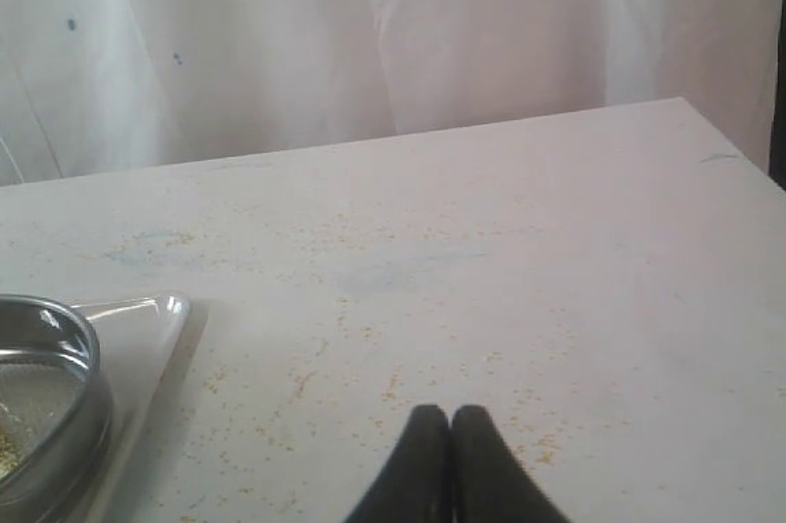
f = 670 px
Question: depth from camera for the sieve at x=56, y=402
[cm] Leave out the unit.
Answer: 39

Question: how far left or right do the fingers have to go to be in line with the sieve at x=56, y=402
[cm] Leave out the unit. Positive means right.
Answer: -22

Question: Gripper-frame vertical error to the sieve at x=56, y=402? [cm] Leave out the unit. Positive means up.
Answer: -13

